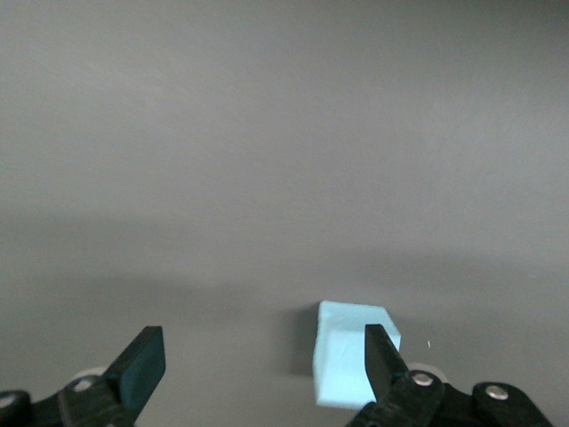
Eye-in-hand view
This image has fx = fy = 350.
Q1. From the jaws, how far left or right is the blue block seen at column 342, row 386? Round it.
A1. right: 0.05 m

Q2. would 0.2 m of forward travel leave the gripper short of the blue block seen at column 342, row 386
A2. no

